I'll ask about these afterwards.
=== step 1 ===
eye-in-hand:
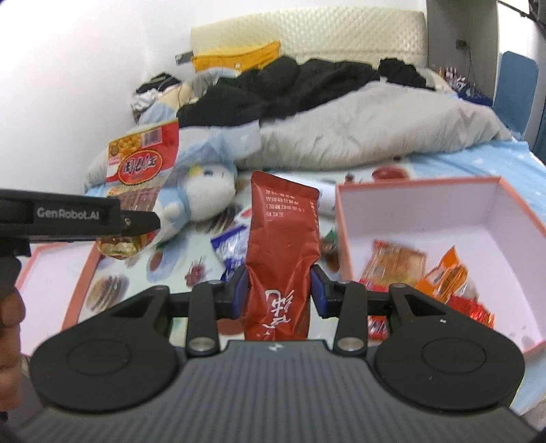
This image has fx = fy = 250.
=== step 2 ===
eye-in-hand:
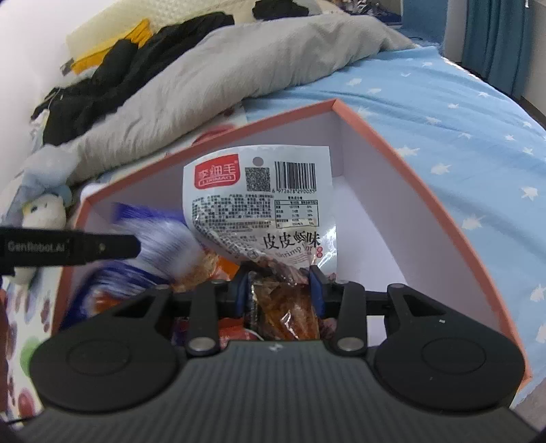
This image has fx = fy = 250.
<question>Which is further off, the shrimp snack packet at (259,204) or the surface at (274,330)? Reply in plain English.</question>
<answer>The shrimp snack packet at (259,204), it's more distant.</answer>
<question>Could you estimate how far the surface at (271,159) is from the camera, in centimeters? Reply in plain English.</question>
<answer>Looks like 16.0 cm.</answer>
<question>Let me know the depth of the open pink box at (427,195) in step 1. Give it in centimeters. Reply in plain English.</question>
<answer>37.4 cm, roughly.</answer>
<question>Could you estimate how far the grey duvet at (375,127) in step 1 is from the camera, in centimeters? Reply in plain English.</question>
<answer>It's 60.6 cm away.</answer>
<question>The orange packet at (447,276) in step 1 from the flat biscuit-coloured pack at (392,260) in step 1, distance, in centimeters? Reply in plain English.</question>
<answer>roughly 9.4 cm</answer>
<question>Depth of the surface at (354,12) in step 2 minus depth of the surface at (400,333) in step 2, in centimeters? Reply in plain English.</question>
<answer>I'd say 121.7 cm.</answer>
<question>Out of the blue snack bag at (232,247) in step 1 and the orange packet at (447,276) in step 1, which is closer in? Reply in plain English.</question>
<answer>The orange packet is closer.</answer>
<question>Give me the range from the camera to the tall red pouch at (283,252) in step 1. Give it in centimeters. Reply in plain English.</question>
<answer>14.9 cm.</answer>
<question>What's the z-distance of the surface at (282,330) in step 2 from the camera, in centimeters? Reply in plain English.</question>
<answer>Somewhere near 11.3 cm.</answer>
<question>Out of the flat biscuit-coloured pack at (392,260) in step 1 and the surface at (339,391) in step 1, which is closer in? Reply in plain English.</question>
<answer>The surface at (339,391) in step 1 is in front.</answer>
